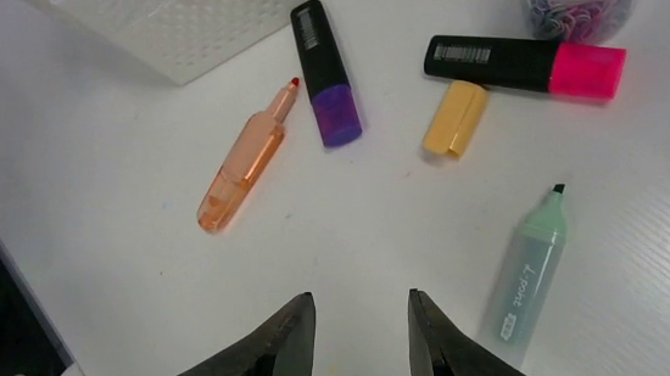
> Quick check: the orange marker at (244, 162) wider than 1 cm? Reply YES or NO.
YES
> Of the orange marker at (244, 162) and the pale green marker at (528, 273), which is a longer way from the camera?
The orange marker
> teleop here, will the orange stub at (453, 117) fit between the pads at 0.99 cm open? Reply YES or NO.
NO
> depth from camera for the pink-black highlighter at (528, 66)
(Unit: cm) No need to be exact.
About 25 cm
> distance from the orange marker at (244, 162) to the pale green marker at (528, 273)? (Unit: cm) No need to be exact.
About 19 cm
